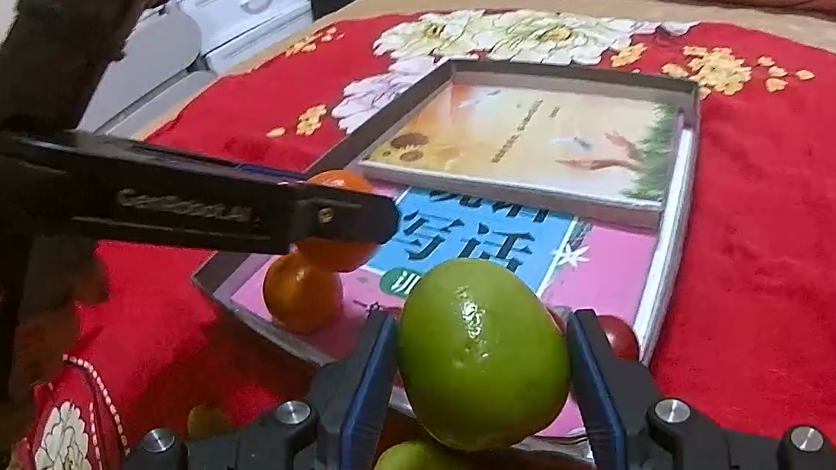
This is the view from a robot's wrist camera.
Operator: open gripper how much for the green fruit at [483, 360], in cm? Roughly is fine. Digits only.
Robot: 4
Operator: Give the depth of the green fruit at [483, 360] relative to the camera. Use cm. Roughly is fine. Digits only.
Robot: 10
